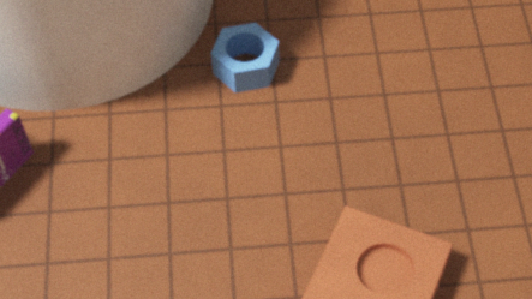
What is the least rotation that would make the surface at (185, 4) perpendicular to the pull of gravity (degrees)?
86 deg.

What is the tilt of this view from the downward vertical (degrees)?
36 deg.

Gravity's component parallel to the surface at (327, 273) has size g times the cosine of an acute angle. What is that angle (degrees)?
90 deg.

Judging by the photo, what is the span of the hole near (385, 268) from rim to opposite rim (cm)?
3 cm.

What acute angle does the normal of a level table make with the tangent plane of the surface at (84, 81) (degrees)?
4 deg.

